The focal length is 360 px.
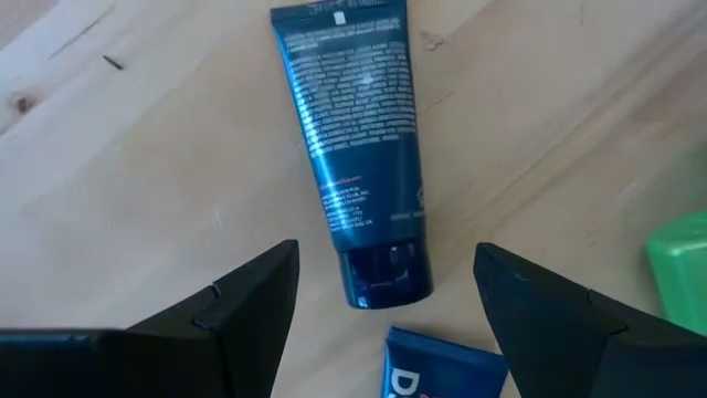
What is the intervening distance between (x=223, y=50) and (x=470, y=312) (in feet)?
0.42

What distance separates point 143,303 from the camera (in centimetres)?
12.7

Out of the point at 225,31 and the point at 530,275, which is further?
the point at 225,31

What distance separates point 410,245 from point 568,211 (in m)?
0.07

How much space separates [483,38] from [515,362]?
10.4cm

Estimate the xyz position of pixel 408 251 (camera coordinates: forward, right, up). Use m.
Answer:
(0.114, 0.017, -0.016)

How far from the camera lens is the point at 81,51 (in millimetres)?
117

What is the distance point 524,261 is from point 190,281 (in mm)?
109

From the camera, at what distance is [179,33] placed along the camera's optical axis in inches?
4.68

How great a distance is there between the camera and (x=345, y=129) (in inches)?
4.39

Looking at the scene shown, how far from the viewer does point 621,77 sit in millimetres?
130

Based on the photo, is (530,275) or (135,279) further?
(135,279)

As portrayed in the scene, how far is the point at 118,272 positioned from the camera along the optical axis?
12.6 centimetres

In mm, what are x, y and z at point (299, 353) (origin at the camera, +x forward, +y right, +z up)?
(133, -21, -56)

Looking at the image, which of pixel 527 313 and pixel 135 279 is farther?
pixel 135 279

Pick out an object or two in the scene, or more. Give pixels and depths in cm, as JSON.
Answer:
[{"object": "dark blue tube", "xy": [355, 155], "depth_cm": 11.1}, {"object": "green bottle", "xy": [679, 265], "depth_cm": 12.1}]

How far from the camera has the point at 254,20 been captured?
120 mm

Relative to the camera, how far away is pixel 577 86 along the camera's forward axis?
12.9 cm
